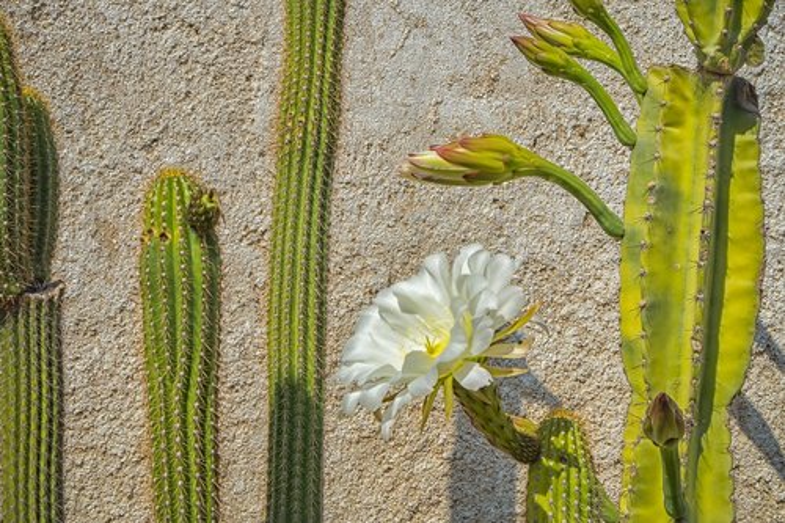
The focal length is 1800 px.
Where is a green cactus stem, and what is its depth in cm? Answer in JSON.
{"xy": [690, 278], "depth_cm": 142.6}
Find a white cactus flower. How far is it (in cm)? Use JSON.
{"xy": [435, 335], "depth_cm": 152.1}
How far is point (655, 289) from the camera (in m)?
1.424
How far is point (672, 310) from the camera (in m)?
1.427
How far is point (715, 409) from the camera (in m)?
1.432
